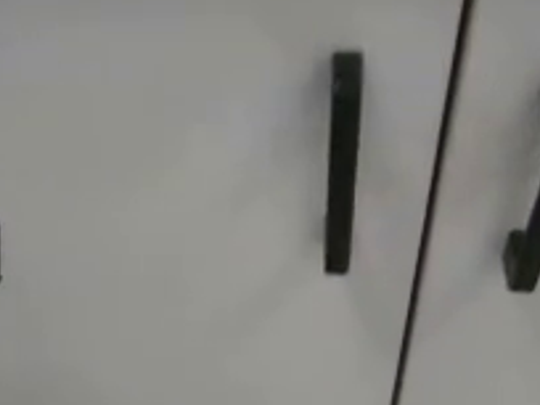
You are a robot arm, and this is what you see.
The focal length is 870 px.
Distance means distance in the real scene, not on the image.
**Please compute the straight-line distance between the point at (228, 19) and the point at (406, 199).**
I get 10.9 cm.

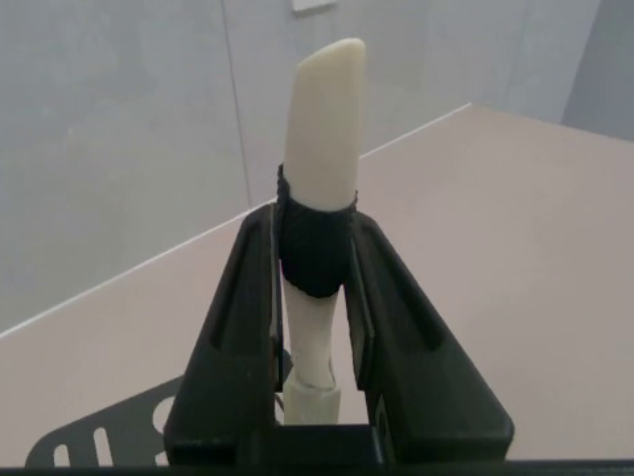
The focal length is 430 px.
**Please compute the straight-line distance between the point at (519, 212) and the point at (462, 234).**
I get 9.8 cm.

